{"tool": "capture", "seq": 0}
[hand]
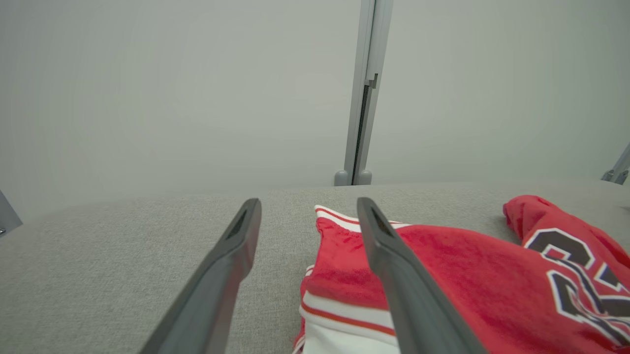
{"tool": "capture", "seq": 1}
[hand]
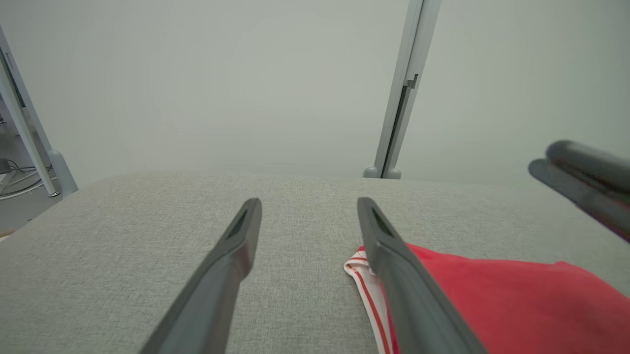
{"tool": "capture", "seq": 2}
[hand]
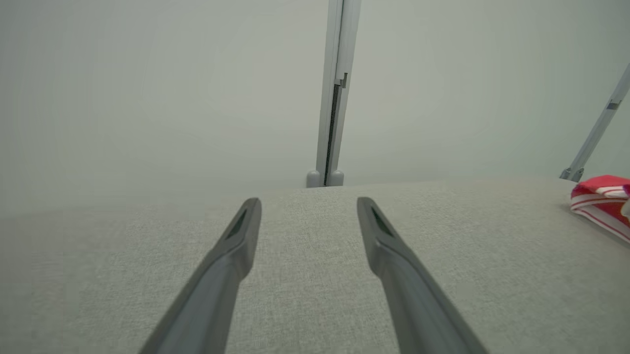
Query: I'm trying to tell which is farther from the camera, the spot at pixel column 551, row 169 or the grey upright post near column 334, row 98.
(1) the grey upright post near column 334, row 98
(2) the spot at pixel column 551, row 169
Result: (2) the spot at pixel column 551, row 169
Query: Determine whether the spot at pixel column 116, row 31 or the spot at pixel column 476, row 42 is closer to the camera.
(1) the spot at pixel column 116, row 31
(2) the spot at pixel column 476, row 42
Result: (1) the spot at pixel column 116, row 31
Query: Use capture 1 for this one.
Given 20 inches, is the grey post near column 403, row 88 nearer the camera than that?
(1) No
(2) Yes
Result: (1) No
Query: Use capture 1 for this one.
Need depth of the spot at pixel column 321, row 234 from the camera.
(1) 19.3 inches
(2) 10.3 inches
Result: (2) 10.3 inches
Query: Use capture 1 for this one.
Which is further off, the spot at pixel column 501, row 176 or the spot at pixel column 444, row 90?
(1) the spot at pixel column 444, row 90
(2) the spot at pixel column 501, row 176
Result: (2) the spot at pixel column 501, row 176
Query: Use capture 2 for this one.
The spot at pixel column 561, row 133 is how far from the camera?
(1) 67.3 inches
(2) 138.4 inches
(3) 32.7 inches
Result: (3) 32.7 inches
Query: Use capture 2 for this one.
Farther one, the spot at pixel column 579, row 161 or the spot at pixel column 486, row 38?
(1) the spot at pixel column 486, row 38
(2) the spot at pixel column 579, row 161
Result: (2) the spot at pixel column 579, row 161
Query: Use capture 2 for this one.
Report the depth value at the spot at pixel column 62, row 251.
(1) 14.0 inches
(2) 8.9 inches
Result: (2) 8.9 inches
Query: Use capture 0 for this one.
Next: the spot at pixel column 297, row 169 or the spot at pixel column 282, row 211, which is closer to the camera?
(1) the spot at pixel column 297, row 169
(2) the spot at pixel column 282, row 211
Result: (2) the spot at pixel column 282, row 211
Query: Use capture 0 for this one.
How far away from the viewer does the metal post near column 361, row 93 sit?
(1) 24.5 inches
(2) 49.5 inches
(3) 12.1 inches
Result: (1) 24.5 inches
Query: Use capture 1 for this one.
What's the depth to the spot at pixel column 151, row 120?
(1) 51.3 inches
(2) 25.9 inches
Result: (2) 25.9 inches
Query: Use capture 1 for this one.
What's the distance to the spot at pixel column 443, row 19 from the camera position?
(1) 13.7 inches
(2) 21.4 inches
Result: (2) 21.4 inches
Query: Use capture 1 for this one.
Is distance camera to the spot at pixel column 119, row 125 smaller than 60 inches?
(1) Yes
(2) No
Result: (1) Yes
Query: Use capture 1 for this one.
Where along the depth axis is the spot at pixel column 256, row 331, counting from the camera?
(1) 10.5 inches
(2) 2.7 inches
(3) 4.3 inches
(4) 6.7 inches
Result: (4) 6.7 inches
